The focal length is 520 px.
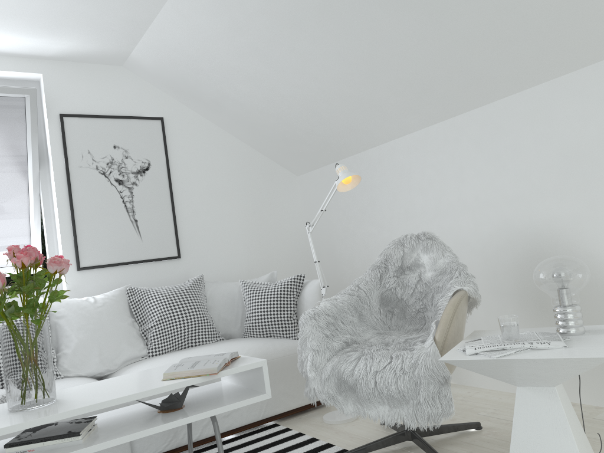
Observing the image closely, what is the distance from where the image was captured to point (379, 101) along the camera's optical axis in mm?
3225

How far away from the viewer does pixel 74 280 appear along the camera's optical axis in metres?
3.48

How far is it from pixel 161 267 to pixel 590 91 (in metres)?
2.89

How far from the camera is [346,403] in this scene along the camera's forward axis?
7.14 ft

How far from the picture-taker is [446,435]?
2.46 meters

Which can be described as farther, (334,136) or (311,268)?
(311,268)

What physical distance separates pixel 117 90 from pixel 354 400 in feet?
9.28

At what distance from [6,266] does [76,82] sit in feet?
4.58

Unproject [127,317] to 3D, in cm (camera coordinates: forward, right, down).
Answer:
(315, -105, 55)

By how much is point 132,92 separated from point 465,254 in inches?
103

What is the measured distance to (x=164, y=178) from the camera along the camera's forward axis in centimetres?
389

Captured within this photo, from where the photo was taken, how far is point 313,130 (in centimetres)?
379

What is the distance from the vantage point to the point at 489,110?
2919 millimetres

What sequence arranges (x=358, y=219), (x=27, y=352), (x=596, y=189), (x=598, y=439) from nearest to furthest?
(x=27, y=352) → (x=598, y=439) → (x=596, y=189) → (x=358, y=219)

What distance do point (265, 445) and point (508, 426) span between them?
1184 millimetres

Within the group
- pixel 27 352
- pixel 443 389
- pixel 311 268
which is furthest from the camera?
pixel 311 268

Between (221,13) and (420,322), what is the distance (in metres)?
2.01

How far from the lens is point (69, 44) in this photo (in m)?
3.38

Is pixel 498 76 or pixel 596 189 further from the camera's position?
pixel 498 76

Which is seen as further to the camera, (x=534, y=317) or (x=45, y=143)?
(x=45, y=143)

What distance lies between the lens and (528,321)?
2.83 meters

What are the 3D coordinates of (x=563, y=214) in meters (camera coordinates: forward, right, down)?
(2.62, 1.31, -0.06)

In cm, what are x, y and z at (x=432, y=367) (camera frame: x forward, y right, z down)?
(199, 50, 54)
